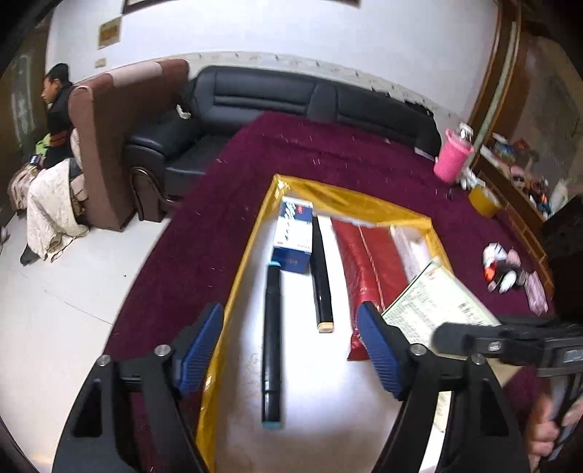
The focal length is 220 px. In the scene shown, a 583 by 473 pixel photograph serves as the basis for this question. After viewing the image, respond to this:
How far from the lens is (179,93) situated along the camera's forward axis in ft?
3.871

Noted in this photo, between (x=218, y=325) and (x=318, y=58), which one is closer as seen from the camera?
(x=218, y=325)

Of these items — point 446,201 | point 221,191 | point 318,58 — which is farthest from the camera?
point 318,58

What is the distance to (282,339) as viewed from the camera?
0.170 meters

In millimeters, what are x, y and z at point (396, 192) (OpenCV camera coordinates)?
(205, -102, 394)

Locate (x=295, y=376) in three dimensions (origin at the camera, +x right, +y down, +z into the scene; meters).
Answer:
(0.003, 0.100, 0.151)

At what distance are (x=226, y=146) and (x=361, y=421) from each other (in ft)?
1.490

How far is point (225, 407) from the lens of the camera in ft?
0.404

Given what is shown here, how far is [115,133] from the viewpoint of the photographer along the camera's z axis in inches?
30.31

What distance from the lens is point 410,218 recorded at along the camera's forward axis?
0.907ft

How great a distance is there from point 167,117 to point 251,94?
1.799ft

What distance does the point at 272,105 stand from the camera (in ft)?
4.012

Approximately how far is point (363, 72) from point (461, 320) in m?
1.787

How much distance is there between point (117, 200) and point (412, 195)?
4.553ft

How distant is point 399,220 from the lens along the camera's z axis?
0.922ft

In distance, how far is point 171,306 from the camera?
16.9 centimetres

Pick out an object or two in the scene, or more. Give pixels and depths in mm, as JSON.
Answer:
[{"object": "gold-walled tray", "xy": [244, 263], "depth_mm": 170}]

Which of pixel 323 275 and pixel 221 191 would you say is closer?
pixel 323 275
